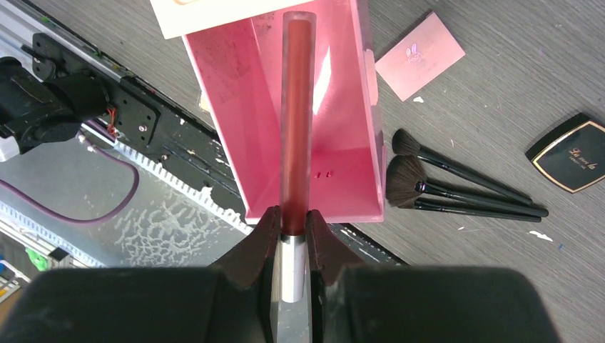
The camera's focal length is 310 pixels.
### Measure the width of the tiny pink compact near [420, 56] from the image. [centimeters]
About 5.2 centimeters

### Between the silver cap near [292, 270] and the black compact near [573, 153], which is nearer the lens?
The silver cap

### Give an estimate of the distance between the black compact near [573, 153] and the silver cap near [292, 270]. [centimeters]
About 33.5 centimeters

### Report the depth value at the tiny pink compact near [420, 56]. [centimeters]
About 31.0 centimeters

